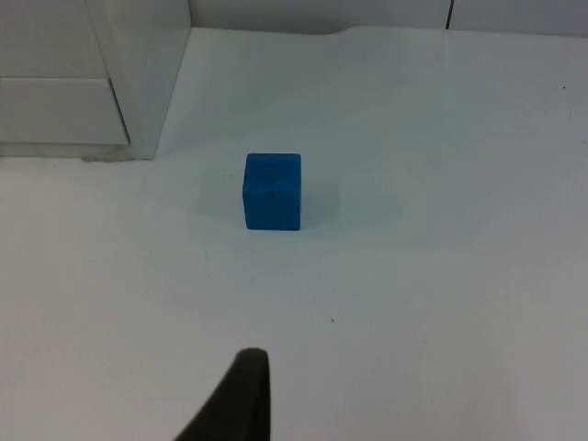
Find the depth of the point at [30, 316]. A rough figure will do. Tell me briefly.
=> 46 centimeters from the camera.
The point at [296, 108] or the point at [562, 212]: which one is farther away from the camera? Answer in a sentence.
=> The point at [296, 108] lies farther out.
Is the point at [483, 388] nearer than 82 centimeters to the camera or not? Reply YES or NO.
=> YES
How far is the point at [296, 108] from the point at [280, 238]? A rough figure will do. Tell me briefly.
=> About 19 centimeters.
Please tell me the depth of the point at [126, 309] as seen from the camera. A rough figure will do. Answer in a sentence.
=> It's about 46 centimeters away.
